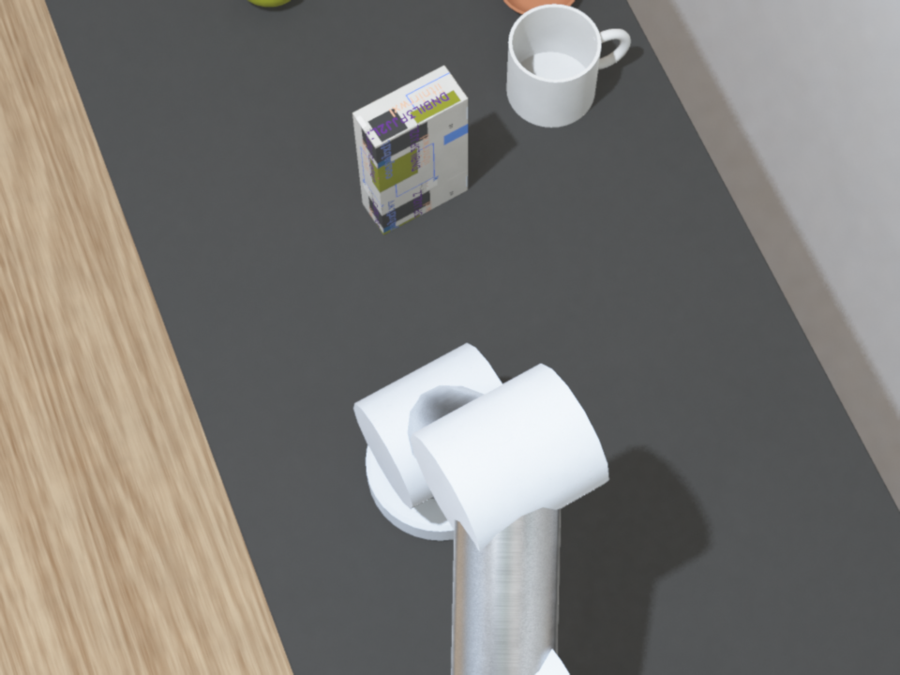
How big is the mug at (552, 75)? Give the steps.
Physical size ≈ 11.8 cm
Edges: (532, 123), (581, 12)
Size in pixels = √((581 − 532)² + (123 − 12)²) = 121 px
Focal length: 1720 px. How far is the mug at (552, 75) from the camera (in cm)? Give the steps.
Depth = focal length × physical size ÷ size in pixels = 1720 × 11.8 ÷ 121 = 167.7 cm
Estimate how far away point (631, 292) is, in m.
1.640
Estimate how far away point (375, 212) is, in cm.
164.7
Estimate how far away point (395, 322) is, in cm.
162.9
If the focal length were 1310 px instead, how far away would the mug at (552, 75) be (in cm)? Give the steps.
Depth = focal length × physical size ÷ size in pixels = 1310 × 11.8 ÷ 121 = 127.8 cm
